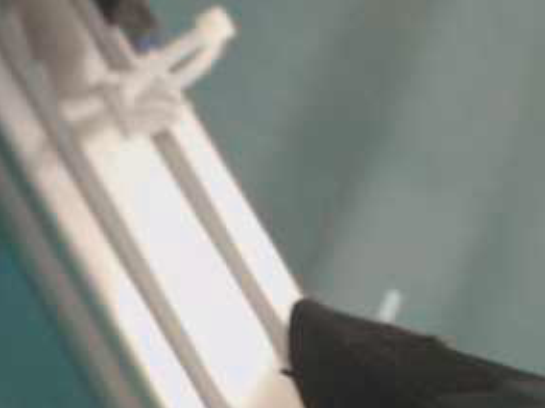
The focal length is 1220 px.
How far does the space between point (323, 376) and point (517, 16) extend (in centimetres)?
35.6

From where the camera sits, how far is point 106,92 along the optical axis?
1.126 feet

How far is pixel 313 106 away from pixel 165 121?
0.084 metres

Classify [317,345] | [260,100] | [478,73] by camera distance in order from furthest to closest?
[478,73]
[260,100]
[317,345]

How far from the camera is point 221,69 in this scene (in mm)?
401

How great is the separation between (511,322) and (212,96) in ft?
0.419

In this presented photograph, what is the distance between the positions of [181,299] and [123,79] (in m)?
0.062

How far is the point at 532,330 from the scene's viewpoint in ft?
1.401

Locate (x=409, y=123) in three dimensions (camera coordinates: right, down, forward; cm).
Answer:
(4.7, -2.8, 43.5)

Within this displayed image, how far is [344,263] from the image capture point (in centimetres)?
39.7

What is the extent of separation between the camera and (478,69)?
1.516ft

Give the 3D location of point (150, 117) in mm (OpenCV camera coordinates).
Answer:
(-34, -24, 341)

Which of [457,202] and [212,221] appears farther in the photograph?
[457,202]

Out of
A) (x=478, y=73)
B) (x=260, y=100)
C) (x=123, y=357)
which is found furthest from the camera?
(x=478, y=73)

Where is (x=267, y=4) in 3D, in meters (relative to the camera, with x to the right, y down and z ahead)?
(-0.002, -0.068, 0.423)

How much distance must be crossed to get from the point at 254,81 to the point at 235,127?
0.020m

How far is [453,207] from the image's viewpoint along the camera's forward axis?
0.431m

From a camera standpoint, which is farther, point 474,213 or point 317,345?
point 474,213

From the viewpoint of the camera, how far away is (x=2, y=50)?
1.100ft

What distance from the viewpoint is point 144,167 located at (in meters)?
0.343

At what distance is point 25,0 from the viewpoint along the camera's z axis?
344mm

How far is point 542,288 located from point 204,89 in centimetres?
13.9
